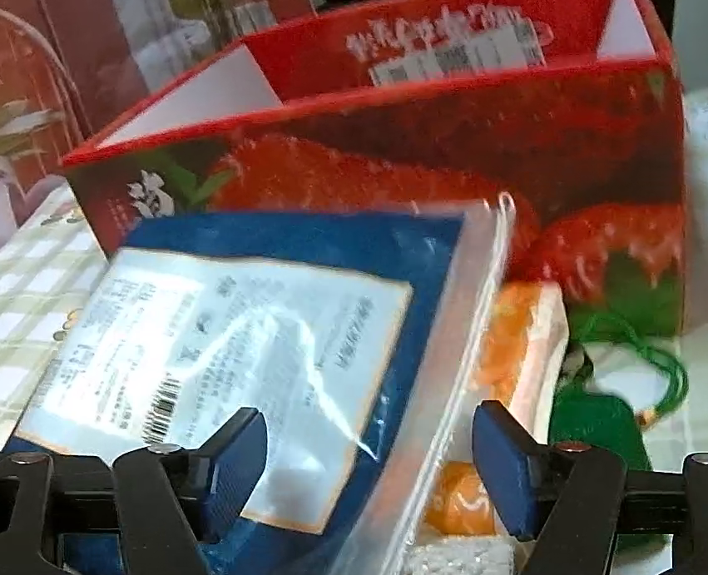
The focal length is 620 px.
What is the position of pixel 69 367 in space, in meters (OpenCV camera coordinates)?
(-0.103, 0.029, 0.207)

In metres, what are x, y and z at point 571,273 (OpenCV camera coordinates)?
(0.091, -0.006, 0.249)

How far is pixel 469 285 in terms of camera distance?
0.574 feet

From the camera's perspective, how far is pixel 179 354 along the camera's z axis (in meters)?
0.18

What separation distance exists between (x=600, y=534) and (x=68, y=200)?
0.73m

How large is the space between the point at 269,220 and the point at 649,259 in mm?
151

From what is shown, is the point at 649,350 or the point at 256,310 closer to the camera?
the point at 256,310

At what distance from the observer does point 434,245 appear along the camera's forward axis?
0.624 ft

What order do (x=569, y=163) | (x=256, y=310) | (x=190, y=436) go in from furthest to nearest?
(x=569, y=163)
(x=256, y=310)
(x=190, y=436)

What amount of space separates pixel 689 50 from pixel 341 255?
1.23m

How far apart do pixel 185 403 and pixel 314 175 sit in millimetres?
125

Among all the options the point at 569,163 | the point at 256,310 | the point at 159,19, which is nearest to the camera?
the point at 256,310

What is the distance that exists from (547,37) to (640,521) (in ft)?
1.28

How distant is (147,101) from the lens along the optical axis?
1.247 feet

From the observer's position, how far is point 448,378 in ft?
0.51

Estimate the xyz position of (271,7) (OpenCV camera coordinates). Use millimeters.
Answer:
(-146, -487, 999)

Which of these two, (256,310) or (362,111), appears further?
(362,111)

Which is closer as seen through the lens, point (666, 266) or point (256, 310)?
point (256, 310)

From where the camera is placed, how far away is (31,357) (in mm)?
413

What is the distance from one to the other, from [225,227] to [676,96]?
0.17 meters

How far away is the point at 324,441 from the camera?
0.15 m

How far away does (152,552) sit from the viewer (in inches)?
2.57

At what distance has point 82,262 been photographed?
52.0 centimetres
